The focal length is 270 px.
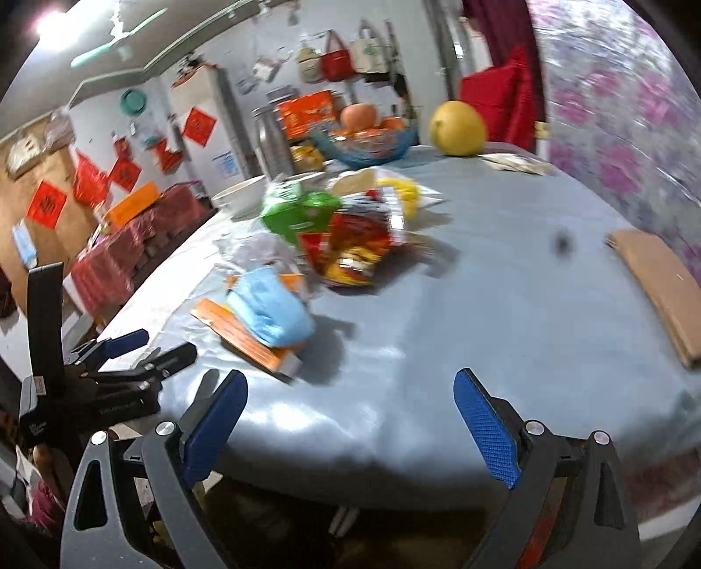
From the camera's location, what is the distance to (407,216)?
0.928ft

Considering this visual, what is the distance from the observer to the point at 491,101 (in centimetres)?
66.0

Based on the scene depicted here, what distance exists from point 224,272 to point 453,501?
1.112 feet

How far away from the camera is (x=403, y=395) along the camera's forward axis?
142 millimetres

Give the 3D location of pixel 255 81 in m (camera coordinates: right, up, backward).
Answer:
(-0.928, 2.054, -1.821)

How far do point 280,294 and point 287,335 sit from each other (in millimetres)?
30

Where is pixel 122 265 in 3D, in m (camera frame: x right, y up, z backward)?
(-1.338, 0.182, -1.129)

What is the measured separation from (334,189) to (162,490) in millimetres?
365

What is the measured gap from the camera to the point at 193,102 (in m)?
1.688

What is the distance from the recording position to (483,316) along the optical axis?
170 millimetres

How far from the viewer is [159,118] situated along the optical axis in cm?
188.9

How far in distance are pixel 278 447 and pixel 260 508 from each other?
126mm

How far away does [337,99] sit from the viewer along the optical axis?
183.7 centimetres

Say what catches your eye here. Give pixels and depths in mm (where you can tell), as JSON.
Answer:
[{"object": "red snack packets", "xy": [359, 244], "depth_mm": 226}, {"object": "blue wrapper", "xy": [272, 306], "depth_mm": 167}, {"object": "orange carton", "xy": [246, 337], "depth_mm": 180}, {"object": "brown flat board", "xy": [657, 285]}]

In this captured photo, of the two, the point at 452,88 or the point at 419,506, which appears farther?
the point at 452,88

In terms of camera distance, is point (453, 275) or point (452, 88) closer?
point (453, 275)

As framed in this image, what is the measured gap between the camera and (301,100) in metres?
1.712

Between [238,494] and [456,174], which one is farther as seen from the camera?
[456,174]
